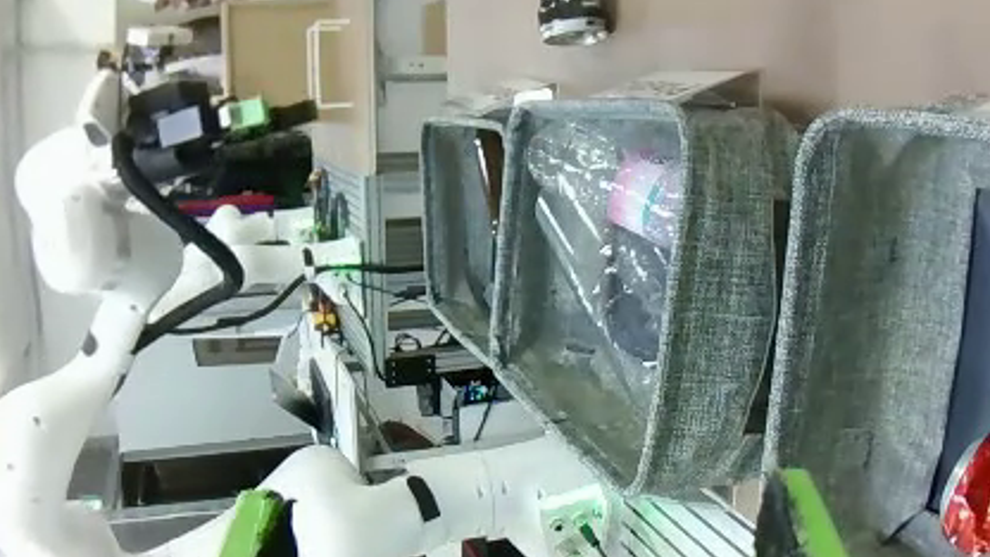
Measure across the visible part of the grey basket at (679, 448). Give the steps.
Actual size ≈ 22.2 cm
Edges: (621, 488), (654, 102)
Size in the image = √((654 - 621)² + (488 - 102)²) = 387 px
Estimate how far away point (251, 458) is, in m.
5.562
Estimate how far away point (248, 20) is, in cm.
234.9
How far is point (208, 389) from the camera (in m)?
5.355
